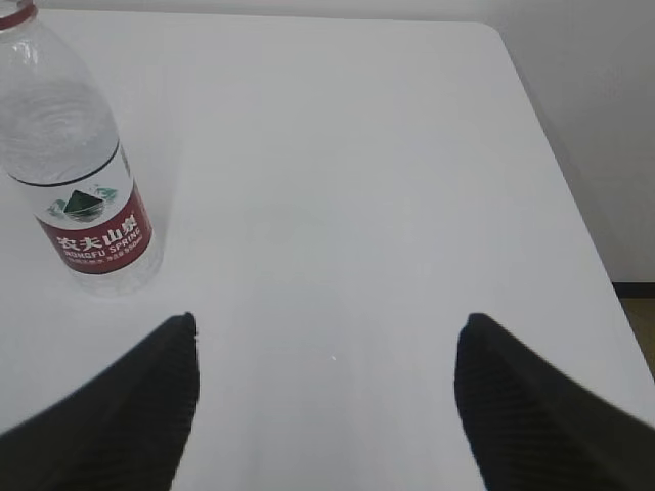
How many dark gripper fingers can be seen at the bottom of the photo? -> Two fingers
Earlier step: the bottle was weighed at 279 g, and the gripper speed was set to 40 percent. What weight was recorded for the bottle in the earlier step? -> 279 g
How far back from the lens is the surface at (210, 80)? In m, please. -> The camera is 0.518 m from the surface at (210, 80).
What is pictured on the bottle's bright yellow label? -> The label is red and white rather than yellow, and it shows a dark green mountain.
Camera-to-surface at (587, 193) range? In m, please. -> Around 0.900 m.
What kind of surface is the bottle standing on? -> It is standing on a plain, smooth white tabletop.
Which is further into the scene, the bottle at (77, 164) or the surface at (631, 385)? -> It would be the surface at (631, 385).
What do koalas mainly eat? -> Koalas mainly eat eucalyptus leaves.
